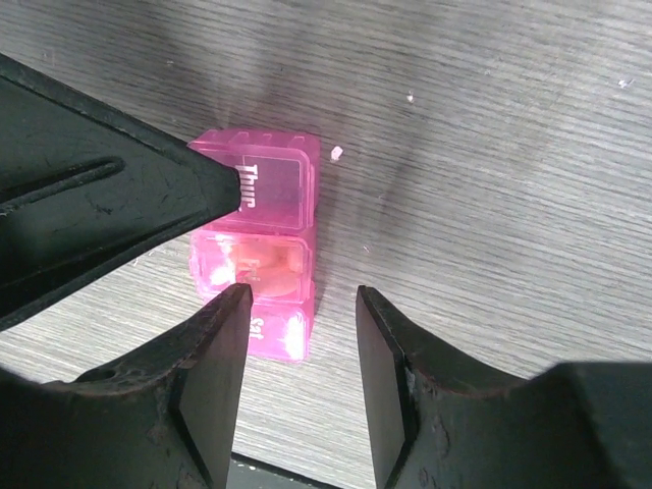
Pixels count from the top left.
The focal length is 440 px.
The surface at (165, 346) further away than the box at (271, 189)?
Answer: no
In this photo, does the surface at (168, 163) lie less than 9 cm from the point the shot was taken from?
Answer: no
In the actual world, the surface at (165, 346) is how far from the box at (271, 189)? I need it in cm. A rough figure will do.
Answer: 6 cm
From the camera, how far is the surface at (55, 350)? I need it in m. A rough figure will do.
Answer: 0.23 m
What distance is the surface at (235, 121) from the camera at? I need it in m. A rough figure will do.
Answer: 0.15 m
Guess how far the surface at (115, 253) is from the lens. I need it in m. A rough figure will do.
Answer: 0.11 m
